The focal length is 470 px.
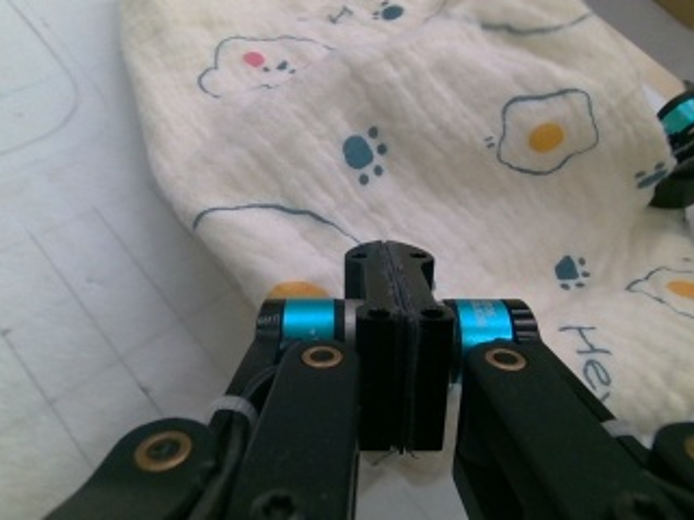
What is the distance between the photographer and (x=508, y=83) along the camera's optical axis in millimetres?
150

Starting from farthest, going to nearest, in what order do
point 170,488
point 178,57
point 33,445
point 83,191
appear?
point 178,57
point 83,191
point 33,445
point 170,488

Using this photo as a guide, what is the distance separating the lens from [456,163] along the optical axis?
152 millimetres

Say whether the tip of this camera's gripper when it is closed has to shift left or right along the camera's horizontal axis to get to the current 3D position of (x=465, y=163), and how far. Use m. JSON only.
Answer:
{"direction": "right", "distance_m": 0.030}

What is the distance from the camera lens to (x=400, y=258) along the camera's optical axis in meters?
0.098

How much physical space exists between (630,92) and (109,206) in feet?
0.591

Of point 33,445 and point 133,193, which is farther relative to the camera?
point 133,193

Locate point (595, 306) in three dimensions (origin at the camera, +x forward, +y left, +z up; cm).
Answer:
(14.6, -7.6, -1.4)

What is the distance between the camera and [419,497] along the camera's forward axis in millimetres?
138

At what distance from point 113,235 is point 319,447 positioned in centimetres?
12.1

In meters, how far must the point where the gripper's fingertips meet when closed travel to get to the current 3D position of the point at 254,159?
0.053

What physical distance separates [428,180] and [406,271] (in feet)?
0.220

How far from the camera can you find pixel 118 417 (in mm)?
122

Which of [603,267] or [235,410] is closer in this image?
[235,410]

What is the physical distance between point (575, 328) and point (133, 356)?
5.02 inches

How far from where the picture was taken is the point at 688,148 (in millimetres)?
173

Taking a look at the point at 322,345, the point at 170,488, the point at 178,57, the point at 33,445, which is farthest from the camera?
the point at 178,57

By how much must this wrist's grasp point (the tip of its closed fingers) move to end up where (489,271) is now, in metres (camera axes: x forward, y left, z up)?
(0.034, -0.037, 0.004)

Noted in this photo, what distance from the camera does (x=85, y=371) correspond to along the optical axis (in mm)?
125

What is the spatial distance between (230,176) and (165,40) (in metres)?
0.085

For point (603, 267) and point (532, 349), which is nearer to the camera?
point (532, 349)

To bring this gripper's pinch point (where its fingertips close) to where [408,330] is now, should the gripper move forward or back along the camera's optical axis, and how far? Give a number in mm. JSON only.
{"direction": "back", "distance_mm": 34}

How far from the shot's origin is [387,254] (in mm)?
100

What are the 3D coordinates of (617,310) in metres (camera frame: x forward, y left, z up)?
(0.142, -0.081, -0.015)

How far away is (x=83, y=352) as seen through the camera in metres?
0.128

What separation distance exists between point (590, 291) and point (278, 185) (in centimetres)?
10.5

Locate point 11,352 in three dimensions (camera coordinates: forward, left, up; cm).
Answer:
(12.2, 8.9, -2.4)
